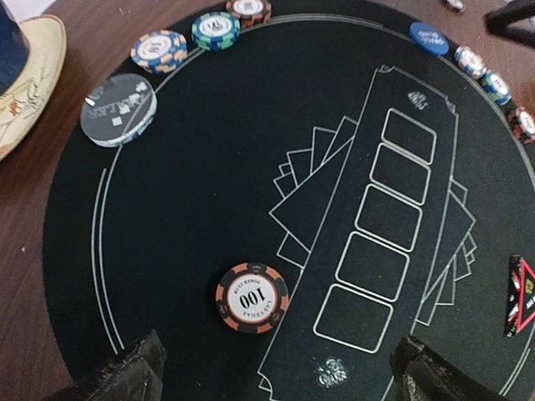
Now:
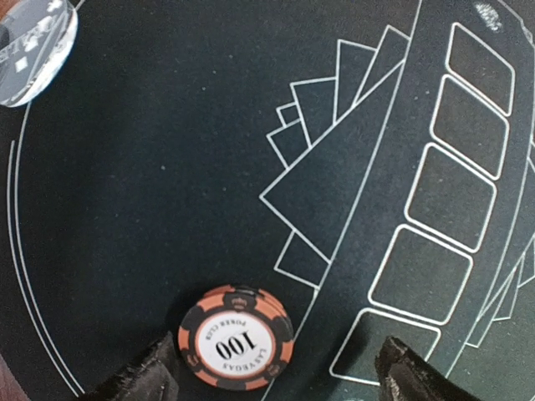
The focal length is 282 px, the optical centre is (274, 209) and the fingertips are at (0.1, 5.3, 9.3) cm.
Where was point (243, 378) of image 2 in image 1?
[256, 323]
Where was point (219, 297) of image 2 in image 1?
[244, 265]
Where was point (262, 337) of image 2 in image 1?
[269, 292]
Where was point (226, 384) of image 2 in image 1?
[244, 328]
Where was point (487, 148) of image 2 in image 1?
[412, 186]
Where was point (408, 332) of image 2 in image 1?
[367, 304]
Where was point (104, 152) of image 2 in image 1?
[176, 182]
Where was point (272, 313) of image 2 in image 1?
[276, 276]
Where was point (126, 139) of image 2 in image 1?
[192, 176]
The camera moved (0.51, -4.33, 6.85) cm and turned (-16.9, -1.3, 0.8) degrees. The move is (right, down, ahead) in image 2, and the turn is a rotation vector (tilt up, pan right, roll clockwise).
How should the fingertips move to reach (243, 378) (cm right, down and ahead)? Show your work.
Match in image 1: (256, 323)
Lens distortion: too large to triangulate
Estimated depth ~ 8.9 cm
Right of the camera ~ -1.1 cm
Down from the camera ~ 6.1 cm
From the fingertips = (right, down, depth) - fingertips = (-1.1, 6.1, 8.9) - (0.1, 5.3, 9.3) = (-1.2, 0.8, -0.4) cm
Would closing now pinch that exact spot? yes
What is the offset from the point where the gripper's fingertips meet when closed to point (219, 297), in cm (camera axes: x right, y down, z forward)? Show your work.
Match in image 1: (244, 265)
Lens distortion: small
Corrected for the turn = (244, 265) rotated by (16.9, 1.3, -0.8) degrees = (251, 181)
Shift in y = 181 - 297 = -116 px
Pixels from centre = 181 - 209 = -28 px
Depth = (focal length * move down - pixels from centre * move ahead) / shift = (282 * (-4.33) - (-28) * 6.85) / (-116) = (-1221.06 - (-191.8)) / (-116) = -1029.26 / (-116) = 8.9 cm
Right of the camera = (x - centre x) * depth / focal length = (219 - 274) * 8.9 / 282 = -1.7 cm
Down from the camera = (y - centre y) * depth / focal length = (297 - 209) * 8.9 / 282 = 2.8 cm
From the fingertips = (right, down, depth) - fingertips = (-1.7, 2.8, 8.9) - (0.1, 5.3, 9.3) = (-1.8, -2.5, -0.4) cm
Would closing now pinch that exact spot? no
